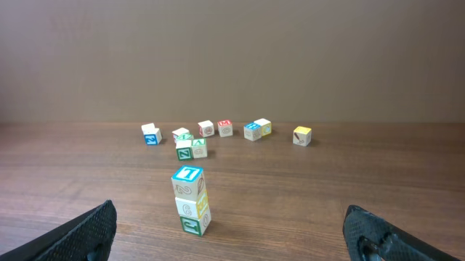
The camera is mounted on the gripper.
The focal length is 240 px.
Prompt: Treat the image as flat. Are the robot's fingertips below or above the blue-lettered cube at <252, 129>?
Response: below

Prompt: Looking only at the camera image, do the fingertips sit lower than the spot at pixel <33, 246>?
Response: no

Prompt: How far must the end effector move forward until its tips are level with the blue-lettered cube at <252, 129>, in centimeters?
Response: 41.5 centimeters

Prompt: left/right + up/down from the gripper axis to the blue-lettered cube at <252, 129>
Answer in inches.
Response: right 1.9 inches and down 5.9 inches

